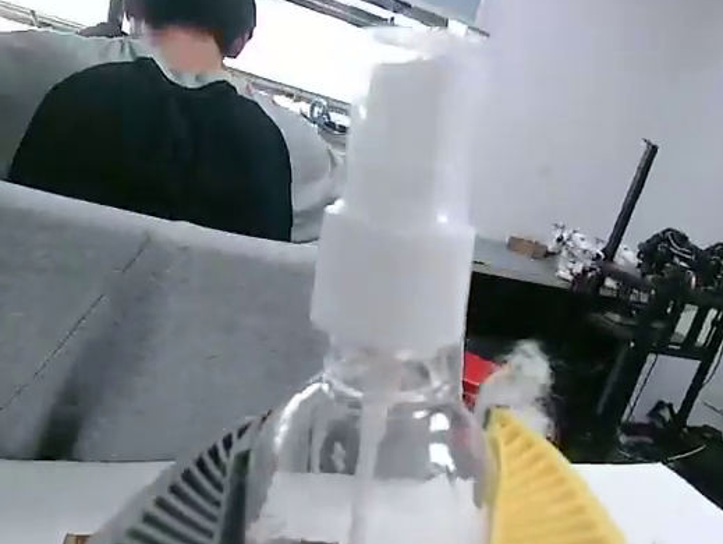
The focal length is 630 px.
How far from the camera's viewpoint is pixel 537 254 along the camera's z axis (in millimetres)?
2278

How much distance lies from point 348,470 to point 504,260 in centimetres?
203.4

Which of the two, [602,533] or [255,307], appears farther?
[255,307]

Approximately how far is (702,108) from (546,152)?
24.13 inches

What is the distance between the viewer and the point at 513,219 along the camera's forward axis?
2.52m

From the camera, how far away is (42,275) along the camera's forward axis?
420mm

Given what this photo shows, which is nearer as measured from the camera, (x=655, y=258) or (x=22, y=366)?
(x=22, y=366)

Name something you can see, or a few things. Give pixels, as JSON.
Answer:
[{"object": "clear bottle", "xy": [375, 505]}]

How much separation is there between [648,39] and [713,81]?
29.4 centimetres

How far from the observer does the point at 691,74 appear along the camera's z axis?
2525mm

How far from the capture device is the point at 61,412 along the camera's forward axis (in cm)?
46.6

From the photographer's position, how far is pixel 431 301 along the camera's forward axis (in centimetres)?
9.0

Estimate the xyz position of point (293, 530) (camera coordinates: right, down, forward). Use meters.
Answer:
(-0.010, 0.040, 0.095)

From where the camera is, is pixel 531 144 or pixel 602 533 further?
pixel 531 144

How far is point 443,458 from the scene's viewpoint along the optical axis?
0.10m

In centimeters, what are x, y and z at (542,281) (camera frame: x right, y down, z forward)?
(55.0, 2.8, 192.3)

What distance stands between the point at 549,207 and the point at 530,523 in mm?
2584

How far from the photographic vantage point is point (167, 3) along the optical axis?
2.345ft
